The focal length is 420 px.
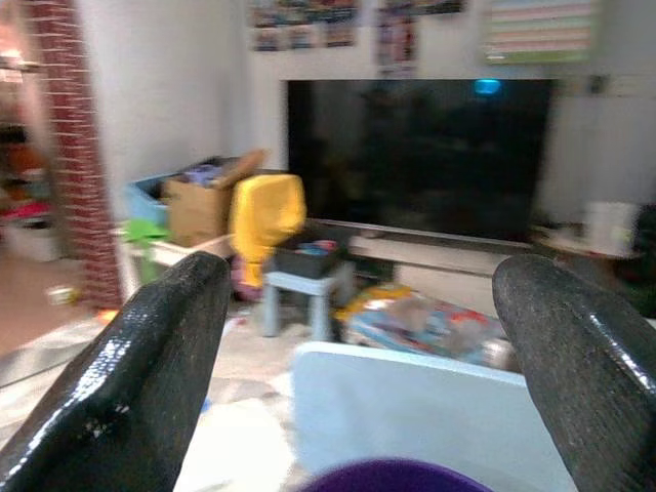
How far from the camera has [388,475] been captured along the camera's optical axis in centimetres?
43.1

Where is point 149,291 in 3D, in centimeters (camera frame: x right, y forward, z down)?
(-3.1, 7.2, 0.9)

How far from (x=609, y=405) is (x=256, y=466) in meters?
1.179

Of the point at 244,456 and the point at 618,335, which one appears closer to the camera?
the point at 618,335

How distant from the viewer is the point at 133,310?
6.6cm

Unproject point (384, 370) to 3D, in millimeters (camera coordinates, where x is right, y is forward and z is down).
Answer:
(72, 518, 164)

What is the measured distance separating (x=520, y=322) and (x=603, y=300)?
0.79 inches

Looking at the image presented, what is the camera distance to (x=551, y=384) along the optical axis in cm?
7.8

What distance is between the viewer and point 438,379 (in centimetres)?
50.1

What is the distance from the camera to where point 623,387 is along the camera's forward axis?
61 millimetres

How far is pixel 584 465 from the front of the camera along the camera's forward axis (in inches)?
2.75

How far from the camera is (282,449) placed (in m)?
1.125

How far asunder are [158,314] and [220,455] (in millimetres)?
1211

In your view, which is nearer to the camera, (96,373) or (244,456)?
(96,373)

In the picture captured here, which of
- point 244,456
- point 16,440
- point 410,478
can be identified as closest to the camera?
point 16,440

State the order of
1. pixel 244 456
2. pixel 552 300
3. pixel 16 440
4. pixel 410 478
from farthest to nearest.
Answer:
pixel 244 456, pixel 410 478, pixel 552 300, pixel 16 440

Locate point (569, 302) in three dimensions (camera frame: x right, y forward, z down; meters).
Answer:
(0.042, 0.071, 0.011)

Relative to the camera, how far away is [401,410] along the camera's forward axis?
1.707 ft

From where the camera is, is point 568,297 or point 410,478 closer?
point 568,297

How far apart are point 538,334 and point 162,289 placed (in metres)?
0.071

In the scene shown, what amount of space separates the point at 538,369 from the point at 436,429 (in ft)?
1.601

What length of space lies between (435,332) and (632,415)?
1386 mm

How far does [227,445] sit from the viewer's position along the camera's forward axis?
3.735 feet
